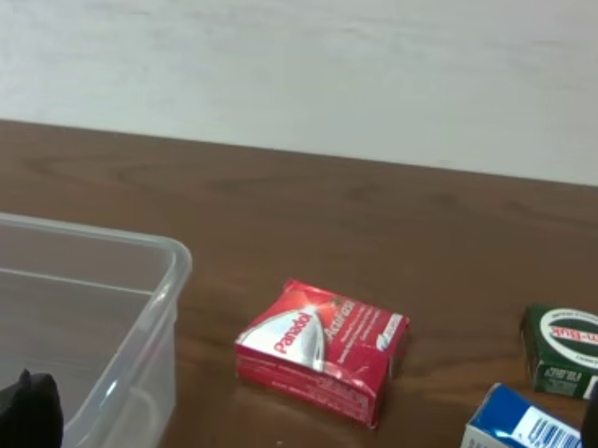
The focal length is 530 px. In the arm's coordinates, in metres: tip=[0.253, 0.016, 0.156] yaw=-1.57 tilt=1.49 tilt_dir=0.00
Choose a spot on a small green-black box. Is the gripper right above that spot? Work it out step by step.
Small green-black box: pixel (580, 354)
Where the gripper would land: below the picture
Error right in the picture ≈ 0.163 m
Error up in the picture ≈ 0.177 m
Picture right, in the arm's axes = (cos(yaw), sin(yaw)) = (cos(-1.57), sin(-1.57)) = (0.001, -1.000)
Picture up, in the arm's axes = (-sin(yaw), cos(yaw)) = (1.000, 0.001)
Move = error right * picture right + error up * picture up = 0.163 * (0.001, -1.000) + 0.177 * (1.000, 0.001) = (0.177, -0.163) m
Target = tip + move = (0.253, 0.016) + (0.177, -0.163) = (0.430, -0.147) m
Length of the move = sqrt(0.177^2 + (-0.163)^2) = 0.241 m
Lined up (within 0.02 m)? 0.241 >= 0.02, so no
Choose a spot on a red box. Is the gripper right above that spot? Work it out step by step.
Red box: pixel (320, 346)
Where the gripper would land: below the picture
Error right in the picture ≈ 0.004 m
Error up in the picture ≈ 0.163 m
Picture right, in the arm's axes = (cos(yaw), sin(yaw)) = (cos(-1.57), sin(-1.57)) = (0.001, -1.000)
Picture up, in the arm's axes = (-sin(yaw), cos(yaw)) = (1.000, 0.001)
Move = error right * picture right + error up * picture up = 0.004 * (0.001, -1.000) + 0.163 * (1.000, 0.001) = (0.163, -0.004) m
Target = tip + move = (0.253, 0.016) + (0.163, -0.004) = (0.416, 0.012) m
Length of the move = sqrt(0.163^2 + (-0.004)^2) = 0.163 m
Lined up (within 0.02 m)? 0.163 >= 0.02, so no
